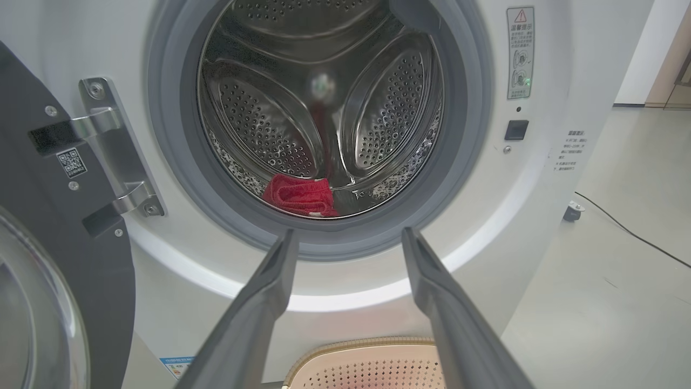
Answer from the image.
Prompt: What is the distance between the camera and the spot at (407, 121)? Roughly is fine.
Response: 583 mm.

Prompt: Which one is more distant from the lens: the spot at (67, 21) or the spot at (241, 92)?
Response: The spot at (241, 92) is further away.

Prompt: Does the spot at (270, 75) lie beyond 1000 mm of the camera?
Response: no

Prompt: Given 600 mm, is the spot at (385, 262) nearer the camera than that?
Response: yes

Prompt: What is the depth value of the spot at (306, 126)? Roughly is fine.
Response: Roughly 586 mm from the viewpoint.

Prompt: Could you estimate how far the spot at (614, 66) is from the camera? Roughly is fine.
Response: Depth: 224 mm.

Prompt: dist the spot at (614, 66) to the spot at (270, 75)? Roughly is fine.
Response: Around 509 mm.

